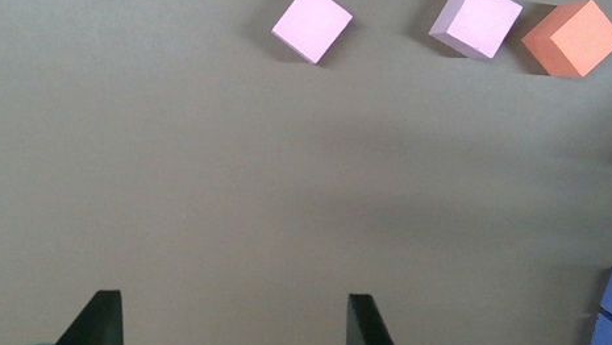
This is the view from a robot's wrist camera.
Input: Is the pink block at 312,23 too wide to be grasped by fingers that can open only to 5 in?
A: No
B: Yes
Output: A
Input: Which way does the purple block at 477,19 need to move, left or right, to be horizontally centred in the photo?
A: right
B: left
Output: B
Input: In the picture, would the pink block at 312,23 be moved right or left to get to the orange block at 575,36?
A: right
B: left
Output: A
